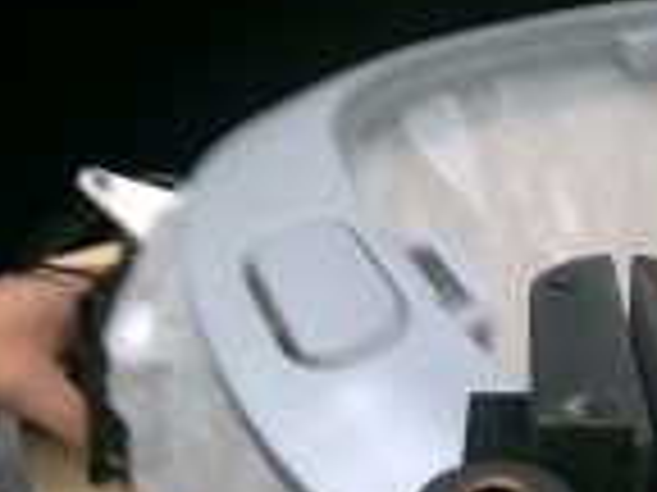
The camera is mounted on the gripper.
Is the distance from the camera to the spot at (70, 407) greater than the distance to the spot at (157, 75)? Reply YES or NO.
NO
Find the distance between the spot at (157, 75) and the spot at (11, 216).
13.4 cm or so.
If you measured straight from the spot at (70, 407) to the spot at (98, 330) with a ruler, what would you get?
Around 3.5 cm.
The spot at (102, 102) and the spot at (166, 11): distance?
About 7.4 cm.
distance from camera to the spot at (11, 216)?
The camera is 70.5 cm from the spot at (11, 216).
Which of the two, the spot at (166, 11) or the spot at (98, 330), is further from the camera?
That would be the spot at (166, 11).
